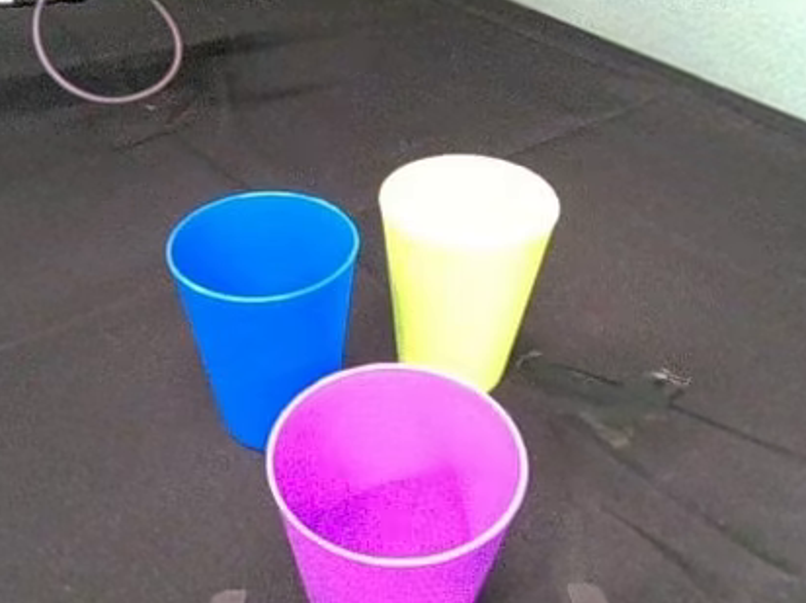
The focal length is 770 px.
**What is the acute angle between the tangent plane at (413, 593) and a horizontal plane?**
approx. 82 deg

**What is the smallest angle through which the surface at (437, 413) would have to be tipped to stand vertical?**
approx. 5 deg

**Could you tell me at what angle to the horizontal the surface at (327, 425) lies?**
approx. 87 deg

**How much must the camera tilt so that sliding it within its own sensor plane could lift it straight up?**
approx. 38 deg

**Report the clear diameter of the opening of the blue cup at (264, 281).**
approx. 6.0 cm

